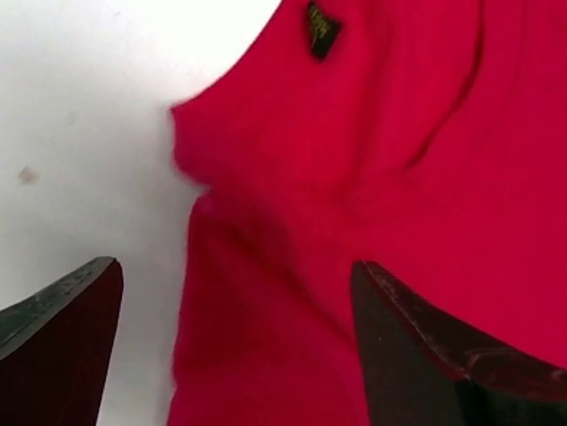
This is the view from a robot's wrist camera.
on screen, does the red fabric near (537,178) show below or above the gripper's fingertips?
Above.
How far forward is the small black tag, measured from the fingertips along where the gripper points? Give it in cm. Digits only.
11.2
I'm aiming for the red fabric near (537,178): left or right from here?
right
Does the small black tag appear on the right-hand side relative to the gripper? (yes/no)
Yes.
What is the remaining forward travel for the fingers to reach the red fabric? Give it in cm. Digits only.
8.0
